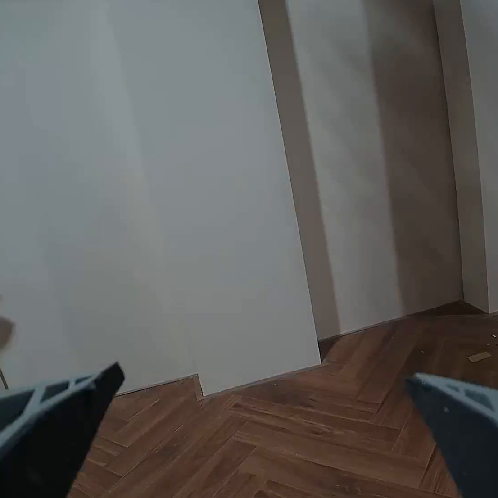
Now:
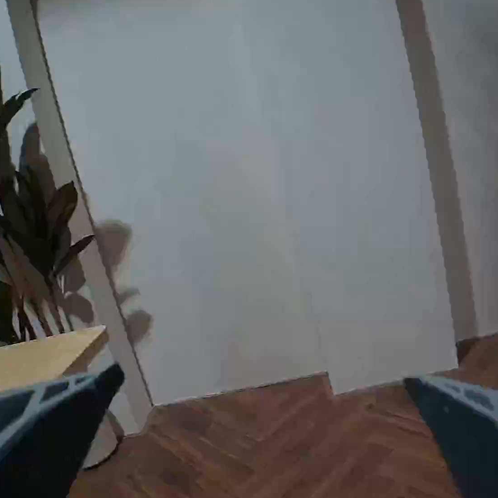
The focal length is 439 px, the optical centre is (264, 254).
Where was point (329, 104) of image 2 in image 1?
[194, 109]
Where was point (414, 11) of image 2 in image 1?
[281, 24]
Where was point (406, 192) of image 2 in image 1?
[269, 197]
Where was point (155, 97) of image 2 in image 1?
[17, 93]
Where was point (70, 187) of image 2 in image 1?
out of view
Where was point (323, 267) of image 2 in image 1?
[189, 270]
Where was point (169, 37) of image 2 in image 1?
[35, 33]
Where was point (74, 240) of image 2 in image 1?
out of view
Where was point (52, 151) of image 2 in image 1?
out of view
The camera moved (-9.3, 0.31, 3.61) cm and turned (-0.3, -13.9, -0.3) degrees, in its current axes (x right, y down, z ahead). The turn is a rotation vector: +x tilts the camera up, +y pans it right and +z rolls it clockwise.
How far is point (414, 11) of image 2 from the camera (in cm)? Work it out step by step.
Same point in image 1: (281, 24)
Lens distortion: too large to triangulate
Estimated depth ≈ 154.4 cm
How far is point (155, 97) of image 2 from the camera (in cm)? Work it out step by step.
Same point in image 1: (17, 93)
Lens distortion: too large to triangulate
Estimated depth ≈ 163.7 cm
